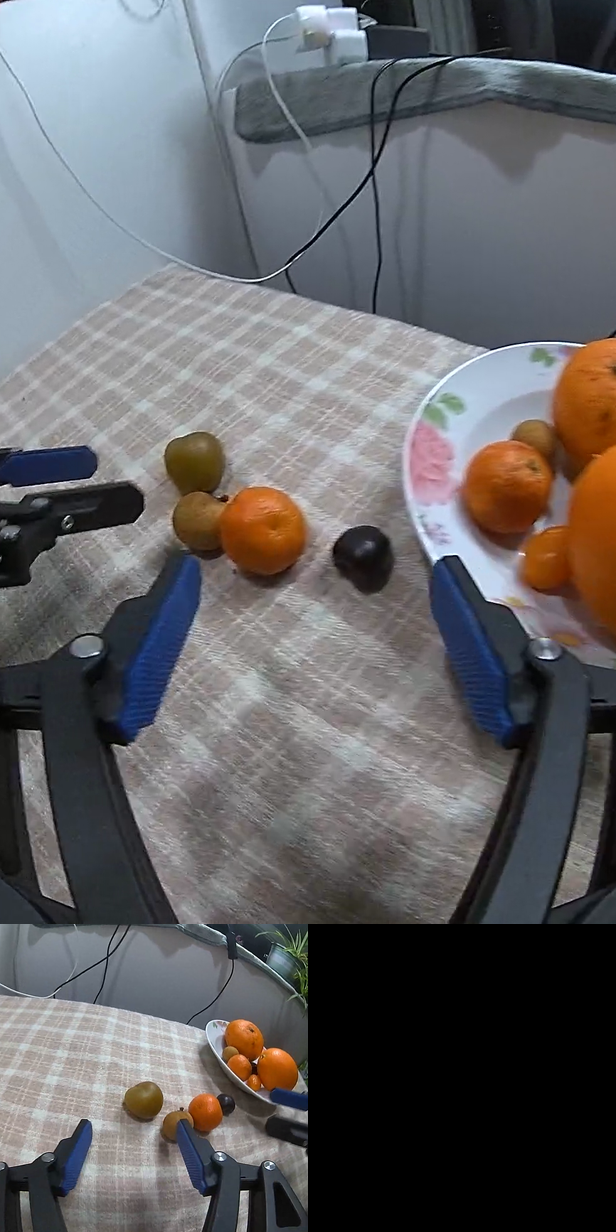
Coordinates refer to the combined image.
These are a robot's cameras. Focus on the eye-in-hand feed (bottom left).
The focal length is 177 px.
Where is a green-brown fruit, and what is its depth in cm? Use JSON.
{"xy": [143, 1100], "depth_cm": 14.4}
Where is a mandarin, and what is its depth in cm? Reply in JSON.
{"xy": [205, 1112], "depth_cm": 14.7}
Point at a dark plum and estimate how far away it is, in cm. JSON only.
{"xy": [226, 1104], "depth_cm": 17.8}
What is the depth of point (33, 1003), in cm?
22.5
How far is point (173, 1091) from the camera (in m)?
0.19
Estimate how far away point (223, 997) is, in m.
0.40
